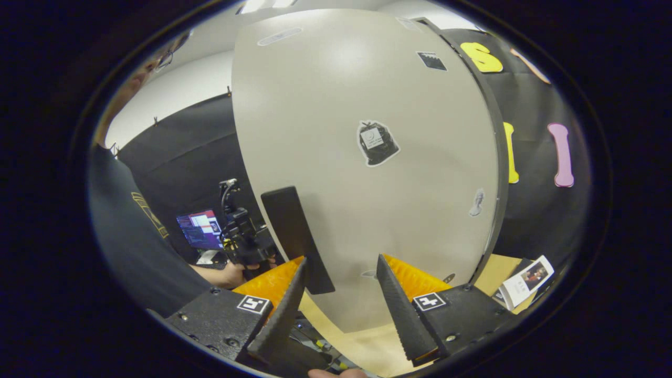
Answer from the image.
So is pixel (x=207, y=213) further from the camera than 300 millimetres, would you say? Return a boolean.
true

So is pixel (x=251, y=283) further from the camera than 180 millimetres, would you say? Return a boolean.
false

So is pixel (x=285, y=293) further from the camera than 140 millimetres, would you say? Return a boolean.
false

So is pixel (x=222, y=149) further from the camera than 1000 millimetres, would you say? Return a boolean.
false

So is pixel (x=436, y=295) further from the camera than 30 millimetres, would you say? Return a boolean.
true

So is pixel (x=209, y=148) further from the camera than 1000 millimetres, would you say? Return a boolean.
false

